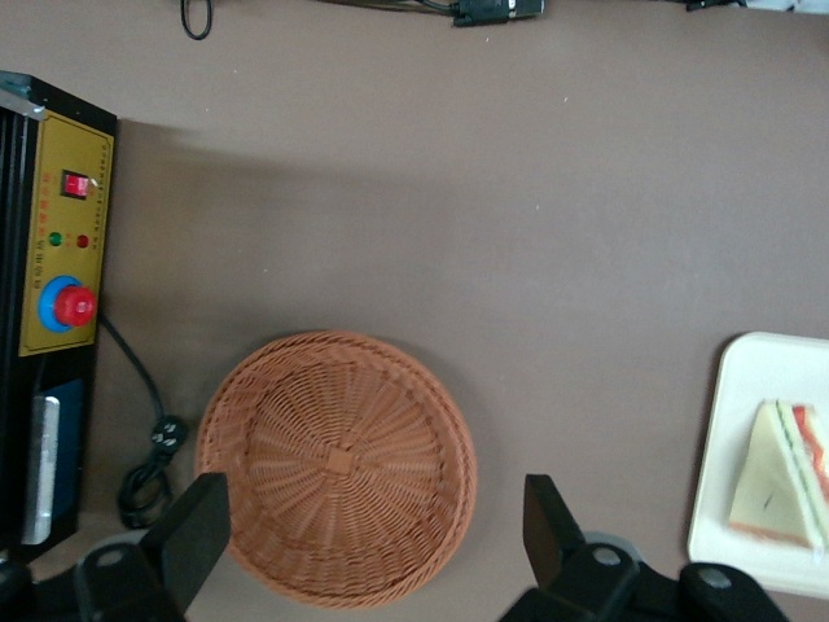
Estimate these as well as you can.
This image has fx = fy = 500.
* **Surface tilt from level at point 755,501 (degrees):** 5°
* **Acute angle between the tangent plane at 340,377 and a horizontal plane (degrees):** 1°
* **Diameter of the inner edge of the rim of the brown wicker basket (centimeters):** 27 cm
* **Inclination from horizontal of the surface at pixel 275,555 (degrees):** 55°
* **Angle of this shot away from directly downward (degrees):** 7°
